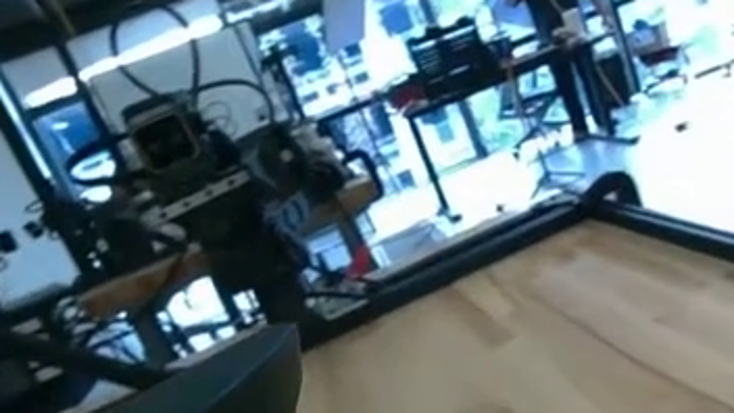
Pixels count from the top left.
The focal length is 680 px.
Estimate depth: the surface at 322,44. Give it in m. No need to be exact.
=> Roughly 4.7 meters.
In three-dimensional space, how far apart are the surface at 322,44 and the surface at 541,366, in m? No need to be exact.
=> Roughly 4.4 meters.
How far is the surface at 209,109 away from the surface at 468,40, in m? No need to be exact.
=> Just about 4.2 meters.
